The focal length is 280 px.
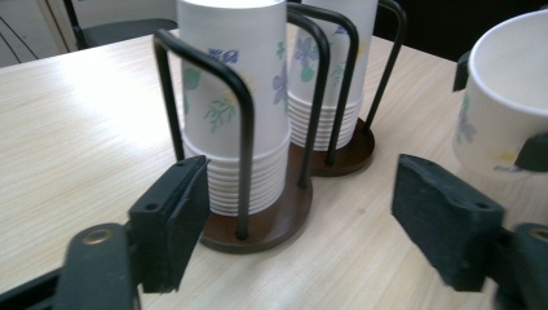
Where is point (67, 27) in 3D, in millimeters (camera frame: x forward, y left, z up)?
(1230, 912, 564)

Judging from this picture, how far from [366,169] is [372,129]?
0.221 feet

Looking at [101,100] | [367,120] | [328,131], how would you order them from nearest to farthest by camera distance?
1. [328,131]
2. [367,120]
3. [101,100]

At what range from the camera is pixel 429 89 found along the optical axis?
1.267 ft

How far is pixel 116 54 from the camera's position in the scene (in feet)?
1.341

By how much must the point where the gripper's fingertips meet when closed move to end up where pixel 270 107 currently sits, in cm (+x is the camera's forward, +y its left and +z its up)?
(3.9, 1.1, 3.3)

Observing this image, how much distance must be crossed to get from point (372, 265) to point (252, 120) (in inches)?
5.41

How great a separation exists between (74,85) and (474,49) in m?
0.400

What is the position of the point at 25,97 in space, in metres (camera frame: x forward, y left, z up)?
(0.314, 0.281, 0.065)

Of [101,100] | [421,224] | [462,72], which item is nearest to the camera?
[421,224]

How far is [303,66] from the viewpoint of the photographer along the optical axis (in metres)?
0.217

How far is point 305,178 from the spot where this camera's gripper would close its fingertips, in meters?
0.105

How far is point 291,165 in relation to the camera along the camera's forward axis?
23.9 centimetres

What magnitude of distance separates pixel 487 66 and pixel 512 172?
0.201 feet

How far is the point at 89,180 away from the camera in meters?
0.231

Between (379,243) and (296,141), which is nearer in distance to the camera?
(379,243)

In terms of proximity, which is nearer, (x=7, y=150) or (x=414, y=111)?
(x=7, y=150)

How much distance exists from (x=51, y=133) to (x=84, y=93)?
0.077 m

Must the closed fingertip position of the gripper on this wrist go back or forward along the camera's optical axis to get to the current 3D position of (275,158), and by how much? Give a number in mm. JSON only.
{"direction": "forward", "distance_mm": 64}

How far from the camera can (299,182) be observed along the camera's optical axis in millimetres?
220

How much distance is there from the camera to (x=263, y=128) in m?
0.156

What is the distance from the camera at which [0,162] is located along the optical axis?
9.41 inches

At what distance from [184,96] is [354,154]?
6.42 inches

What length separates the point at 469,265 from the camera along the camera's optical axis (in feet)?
0.209

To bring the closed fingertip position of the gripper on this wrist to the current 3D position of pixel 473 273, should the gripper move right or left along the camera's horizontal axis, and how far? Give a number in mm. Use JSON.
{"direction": "right", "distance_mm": 37}

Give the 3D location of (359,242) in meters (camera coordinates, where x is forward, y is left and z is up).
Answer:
(0.203, -0.062, -0.063)
